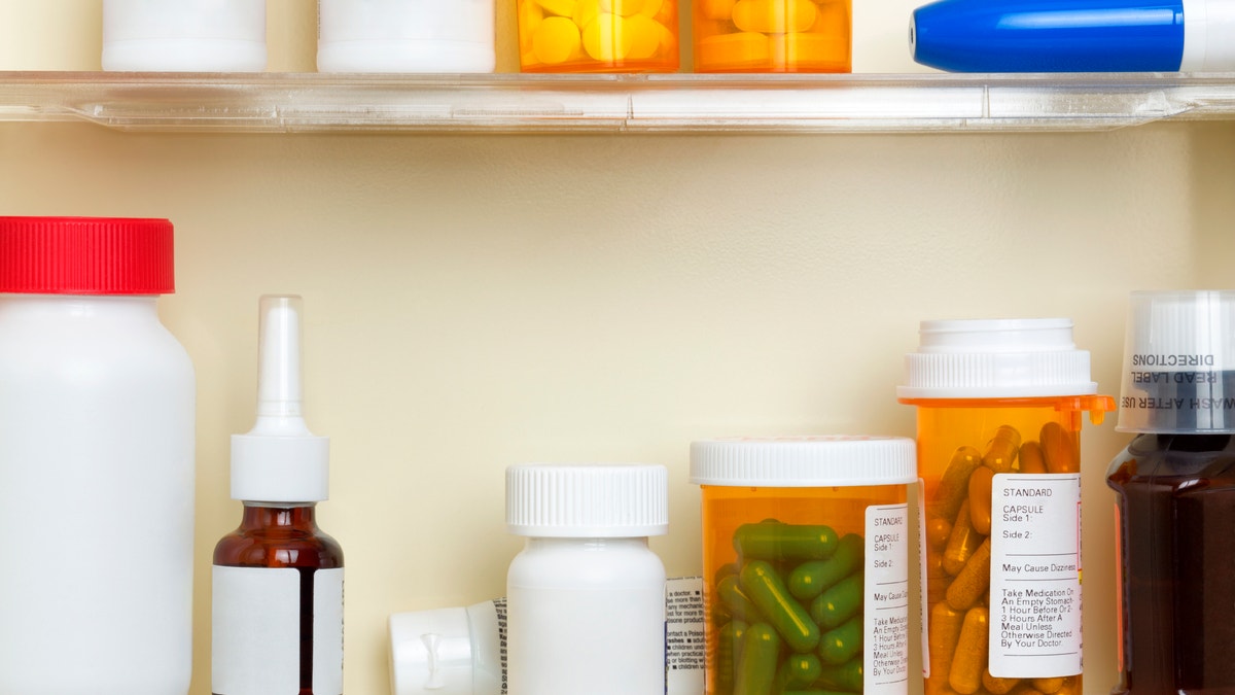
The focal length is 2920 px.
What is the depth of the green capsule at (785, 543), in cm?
58.9
